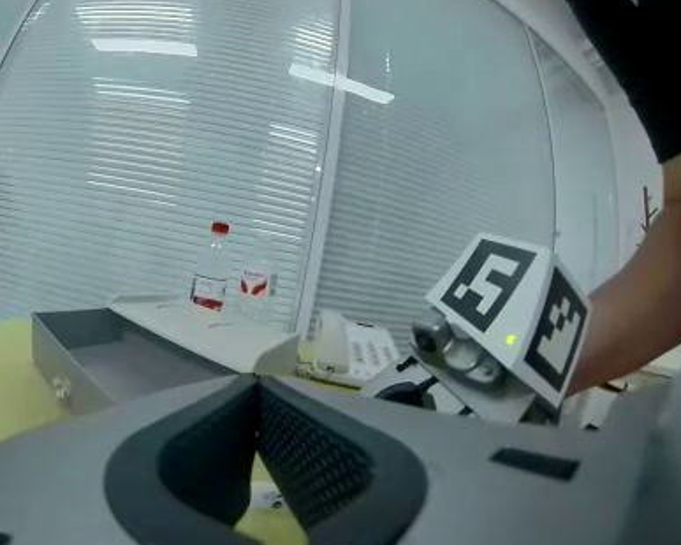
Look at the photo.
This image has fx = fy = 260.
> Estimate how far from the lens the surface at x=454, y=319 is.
About 16.6 cm.
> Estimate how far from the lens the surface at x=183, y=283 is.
About 58.3 cm.
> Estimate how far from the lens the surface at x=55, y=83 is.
About 35.5 cm.
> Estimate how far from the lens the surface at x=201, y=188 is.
About 58.1 cm.
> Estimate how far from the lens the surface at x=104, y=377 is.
About 22.6 cm.
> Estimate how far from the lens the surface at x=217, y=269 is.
About 44.1 cm.
